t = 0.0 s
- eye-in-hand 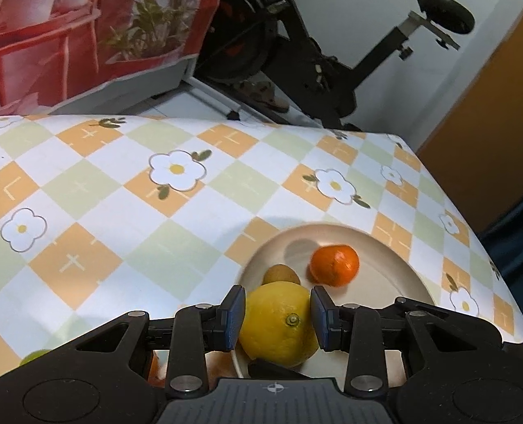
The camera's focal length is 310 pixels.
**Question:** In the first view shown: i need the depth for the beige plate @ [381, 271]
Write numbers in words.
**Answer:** Two hundred seventy-two millimetres

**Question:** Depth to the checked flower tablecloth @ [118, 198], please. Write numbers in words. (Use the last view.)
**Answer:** Two hundred forty-four millimetres

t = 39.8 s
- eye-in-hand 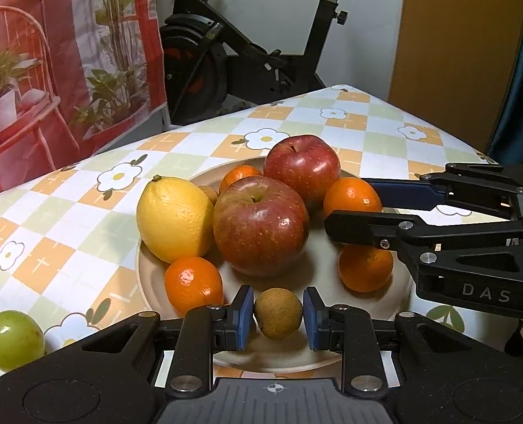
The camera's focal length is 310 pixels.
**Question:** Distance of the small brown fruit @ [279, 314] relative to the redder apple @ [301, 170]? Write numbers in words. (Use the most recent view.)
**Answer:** One hundred nine millimetres

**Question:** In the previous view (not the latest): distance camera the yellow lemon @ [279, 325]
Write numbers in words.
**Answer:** One hundred forty-nine millimetres

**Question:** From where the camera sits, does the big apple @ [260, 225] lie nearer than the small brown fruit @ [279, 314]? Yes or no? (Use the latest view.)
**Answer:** No

